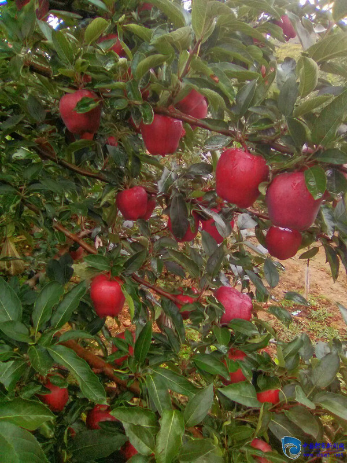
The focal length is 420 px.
What's the real length of the green leaf located at <79, 373>, longest dimension? Report lengths in centimetres. A rough figure will do.

9 cm

Check whether the width of the ripe red apple on branch located at <240, 176> is under 10 cm. (Y/N)

Y

How far off is the green leaf located at <79, 373> from whoever took this picture? Report lengths in centimetres. A rough figure will do.

51 cm

